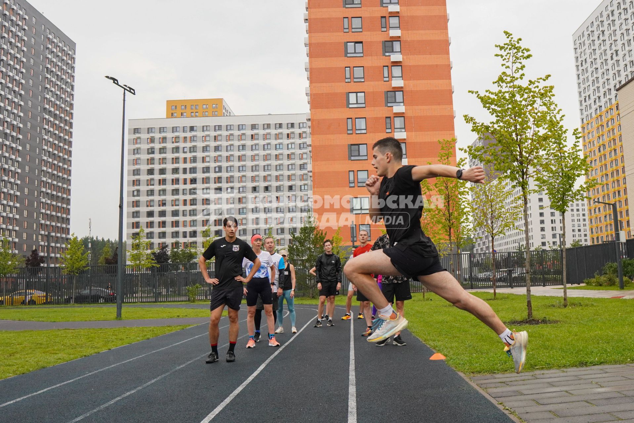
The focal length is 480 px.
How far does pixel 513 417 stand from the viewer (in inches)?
175

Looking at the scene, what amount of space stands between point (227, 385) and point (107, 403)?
143 cm

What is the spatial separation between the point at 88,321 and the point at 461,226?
16.6 meters

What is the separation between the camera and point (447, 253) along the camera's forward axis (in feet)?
108

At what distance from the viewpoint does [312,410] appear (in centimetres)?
502

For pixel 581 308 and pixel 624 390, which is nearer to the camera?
pixel 624 390

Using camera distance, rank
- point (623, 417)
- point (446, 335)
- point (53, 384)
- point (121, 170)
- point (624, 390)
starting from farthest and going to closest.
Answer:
point (121, 170), point (446, 335), point (53, 384), point (624, 390), point (623, 417)

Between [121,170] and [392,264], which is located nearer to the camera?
[392,264]

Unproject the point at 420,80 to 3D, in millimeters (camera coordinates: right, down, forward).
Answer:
(10600, -13419, 49312)

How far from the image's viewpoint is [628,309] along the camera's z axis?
515 inches

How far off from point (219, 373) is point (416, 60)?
4747 cm

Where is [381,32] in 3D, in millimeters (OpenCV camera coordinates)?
(6595, -18315, 49406)

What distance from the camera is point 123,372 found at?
7.73 metres

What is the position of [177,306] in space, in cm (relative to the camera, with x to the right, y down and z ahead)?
(-831, 565, 2883)

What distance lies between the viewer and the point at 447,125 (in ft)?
160

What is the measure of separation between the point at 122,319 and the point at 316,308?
9.01 meters

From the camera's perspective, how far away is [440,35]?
50.0 m

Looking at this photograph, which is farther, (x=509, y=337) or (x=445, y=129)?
(x=445, y=129)

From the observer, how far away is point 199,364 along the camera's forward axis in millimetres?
8211

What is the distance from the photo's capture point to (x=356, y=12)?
162 ft

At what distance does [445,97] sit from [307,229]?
2520cm

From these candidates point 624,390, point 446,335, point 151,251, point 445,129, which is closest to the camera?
point 624,390

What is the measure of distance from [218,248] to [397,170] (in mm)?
4415
